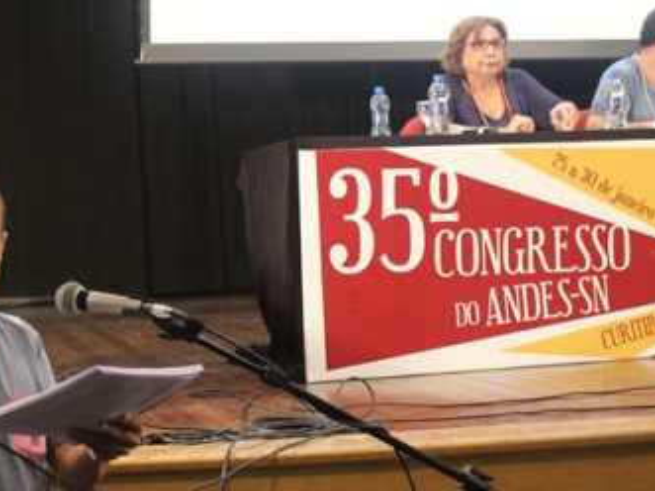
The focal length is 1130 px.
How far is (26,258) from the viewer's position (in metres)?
6.32

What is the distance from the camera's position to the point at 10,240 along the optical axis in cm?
637

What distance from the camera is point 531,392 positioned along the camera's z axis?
2.71m

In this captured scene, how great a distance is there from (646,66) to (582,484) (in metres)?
2.97

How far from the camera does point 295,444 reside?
80.3 inches

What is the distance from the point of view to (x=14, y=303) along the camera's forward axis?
6.25 meters

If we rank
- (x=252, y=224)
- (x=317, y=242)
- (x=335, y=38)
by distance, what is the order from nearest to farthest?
(x=317, y=242), (x=252, y=224), (x=335, y=38)

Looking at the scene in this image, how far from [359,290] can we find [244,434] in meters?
0.97

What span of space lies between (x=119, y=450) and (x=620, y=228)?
7.16 ft

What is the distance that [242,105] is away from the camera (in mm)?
6728

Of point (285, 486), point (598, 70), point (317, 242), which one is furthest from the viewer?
point (598, 70)

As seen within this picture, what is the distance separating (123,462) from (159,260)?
4.73 m

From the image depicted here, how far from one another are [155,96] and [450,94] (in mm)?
2613

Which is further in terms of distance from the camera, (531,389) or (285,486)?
(531,389)

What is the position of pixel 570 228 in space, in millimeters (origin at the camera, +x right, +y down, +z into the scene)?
(679, -47, 3211)

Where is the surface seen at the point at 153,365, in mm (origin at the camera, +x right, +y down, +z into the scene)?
(-551, 379, 3557)

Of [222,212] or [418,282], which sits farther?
[222,212]

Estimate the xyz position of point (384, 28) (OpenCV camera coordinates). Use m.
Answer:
(0.30, -1.16, 6.06)

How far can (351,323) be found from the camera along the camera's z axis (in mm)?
3017

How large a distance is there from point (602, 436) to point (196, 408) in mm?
936

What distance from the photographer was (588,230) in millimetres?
3228

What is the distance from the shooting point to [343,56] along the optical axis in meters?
6.03
